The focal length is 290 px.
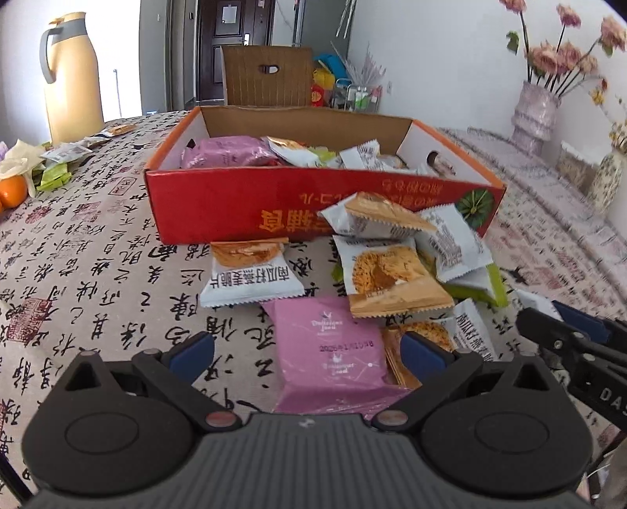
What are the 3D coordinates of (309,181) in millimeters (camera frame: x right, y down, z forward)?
(1, -58, 206)

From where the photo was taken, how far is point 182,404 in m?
0.06

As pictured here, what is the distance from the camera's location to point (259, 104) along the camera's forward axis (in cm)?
106.8

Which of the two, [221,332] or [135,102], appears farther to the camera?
[135,102]

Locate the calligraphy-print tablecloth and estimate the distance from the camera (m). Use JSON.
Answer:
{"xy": [90, 266], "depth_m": 0.199}

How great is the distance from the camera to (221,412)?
62mm

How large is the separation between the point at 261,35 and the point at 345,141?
177.11 inches

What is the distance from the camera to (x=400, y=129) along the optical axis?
407 millimetres

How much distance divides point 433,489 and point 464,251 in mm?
187

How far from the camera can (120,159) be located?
0.36m

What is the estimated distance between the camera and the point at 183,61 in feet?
9.68

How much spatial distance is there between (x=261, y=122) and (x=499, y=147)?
0.64m

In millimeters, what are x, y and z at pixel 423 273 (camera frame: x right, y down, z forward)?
(70, 7, 168)

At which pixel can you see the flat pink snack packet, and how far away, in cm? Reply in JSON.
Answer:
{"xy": [333, 352], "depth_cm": 14.4}

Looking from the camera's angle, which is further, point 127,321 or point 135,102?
point 135,102

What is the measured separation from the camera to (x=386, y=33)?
1585 mm

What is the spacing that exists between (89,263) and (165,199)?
9.5 centimetres

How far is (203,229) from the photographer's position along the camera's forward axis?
222mm

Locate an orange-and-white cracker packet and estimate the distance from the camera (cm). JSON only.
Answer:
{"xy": [437, 331], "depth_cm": 17.0}

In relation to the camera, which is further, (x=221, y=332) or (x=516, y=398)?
(x=221, y=332)
